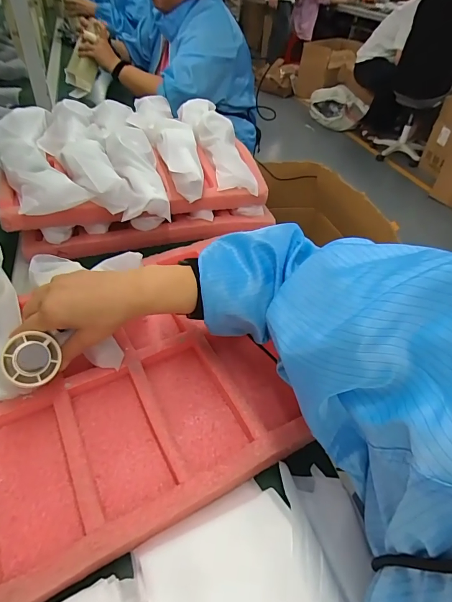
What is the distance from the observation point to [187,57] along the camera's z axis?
1.035 meters

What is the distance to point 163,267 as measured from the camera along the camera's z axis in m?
0.376

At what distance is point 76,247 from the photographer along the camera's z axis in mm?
569

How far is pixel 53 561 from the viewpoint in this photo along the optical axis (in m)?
0.297

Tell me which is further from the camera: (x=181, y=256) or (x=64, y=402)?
(x=181, y=256)

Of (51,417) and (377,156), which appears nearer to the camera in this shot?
(51,417)

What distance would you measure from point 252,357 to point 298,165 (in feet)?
3.337

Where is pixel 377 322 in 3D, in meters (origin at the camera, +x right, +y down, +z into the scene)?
(0.085, 0.012, 0.214)

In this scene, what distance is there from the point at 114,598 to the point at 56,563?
0.169ft

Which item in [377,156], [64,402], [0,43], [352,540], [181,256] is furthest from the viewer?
[377,156]

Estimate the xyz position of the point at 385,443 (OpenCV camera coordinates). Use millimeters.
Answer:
(89, 79, 217)

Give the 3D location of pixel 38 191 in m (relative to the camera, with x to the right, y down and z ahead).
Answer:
(-0.249, -0.146, 0.485)

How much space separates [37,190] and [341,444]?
46.8cm

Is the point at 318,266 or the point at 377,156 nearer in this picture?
the point at 318,266

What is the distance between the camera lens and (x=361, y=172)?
2338mm

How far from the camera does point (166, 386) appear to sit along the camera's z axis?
1.403 feet

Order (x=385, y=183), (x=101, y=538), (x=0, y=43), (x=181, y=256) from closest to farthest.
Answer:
(x=101, y=538) < (x=181, y=256) < (x=0, y=43) < (x=385, y=183)

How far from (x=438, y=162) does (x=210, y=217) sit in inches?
86.90

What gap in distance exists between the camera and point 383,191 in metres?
2.066

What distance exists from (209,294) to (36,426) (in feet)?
0.720

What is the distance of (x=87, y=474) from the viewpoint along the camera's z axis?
1.119 feet

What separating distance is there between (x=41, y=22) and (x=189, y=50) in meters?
0.980

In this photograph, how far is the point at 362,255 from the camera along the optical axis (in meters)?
0.316
